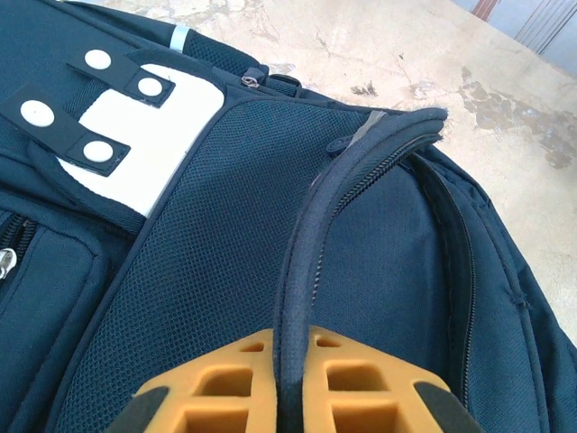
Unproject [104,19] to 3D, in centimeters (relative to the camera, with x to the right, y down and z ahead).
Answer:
(-13.0, -14.0, 25.0)

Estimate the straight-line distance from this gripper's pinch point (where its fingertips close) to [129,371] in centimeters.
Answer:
7.2

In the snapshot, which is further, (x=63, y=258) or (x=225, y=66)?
(x=225, y=66)

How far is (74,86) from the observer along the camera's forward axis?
0.684ft

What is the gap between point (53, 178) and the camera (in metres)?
0.172

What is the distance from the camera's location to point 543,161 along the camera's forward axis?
374 mm

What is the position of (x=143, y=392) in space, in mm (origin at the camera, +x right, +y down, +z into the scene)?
(-26, 32, 63)

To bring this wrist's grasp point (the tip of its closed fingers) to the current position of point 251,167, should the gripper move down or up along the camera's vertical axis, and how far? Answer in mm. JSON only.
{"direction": "up", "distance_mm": 61}

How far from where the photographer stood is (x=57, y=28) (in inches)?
8.91

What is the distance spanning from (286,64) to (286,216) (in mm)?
265

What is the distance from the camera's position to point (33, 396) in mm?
126

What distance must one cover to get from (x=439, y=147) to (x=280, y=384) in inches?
13.49

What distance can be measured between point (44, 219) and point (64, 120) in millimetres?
58

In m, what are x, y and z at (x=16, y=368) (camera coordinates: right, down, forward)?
(-0.099, 0.057, 0.128)

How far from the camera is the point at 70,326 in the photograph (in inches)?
5.56

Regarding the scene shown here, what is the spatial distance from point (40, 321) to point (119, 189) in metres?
0.069

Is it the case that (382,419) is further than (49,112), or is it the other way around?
(49,112)

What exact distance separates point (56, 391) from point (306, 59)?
1.240 ft

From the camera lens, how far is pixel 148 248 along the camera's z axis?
6.20 inches

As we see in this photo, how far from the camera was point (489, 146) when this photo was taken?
372 millimetres

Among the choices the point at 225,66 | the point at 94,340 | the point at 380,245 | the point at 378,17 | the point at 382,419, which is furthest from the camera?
the point at 378,17

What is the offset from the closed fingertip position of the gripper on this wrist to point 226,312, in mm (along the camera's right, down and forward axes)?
(-25, 7, 52)

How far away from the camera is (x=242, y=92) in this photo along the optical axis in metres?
0.246

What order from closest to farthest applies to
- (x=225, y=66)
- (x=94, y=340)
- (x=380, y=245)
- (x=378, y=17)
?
(x=94, y=340)
(x=380, y=245)
(x=225, y=66)
(x=378, y=17)

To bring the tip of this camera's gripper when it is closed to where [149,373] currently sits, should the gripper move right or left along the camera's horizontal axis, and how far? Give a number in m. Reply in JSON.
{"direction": "left", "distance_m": 0.051}

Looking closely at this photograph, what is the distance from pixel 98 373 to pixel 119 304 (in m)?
0.026

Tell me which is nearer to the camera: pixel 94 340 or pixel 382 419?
pixel 382 419
